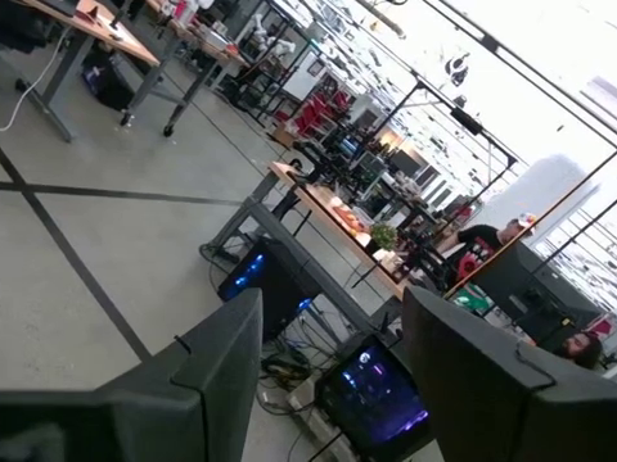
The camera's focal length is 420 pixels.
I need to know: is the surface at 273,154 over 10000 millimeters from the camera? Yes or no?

No.

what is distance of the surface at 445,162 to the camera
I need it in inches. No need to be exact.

166 inches.

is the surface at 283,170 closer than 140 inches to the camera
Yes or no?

Yes.

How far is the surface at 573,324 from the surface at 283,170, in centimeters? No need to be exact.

192 centimeters.

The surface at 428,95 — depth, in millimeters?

4252 millimeters.

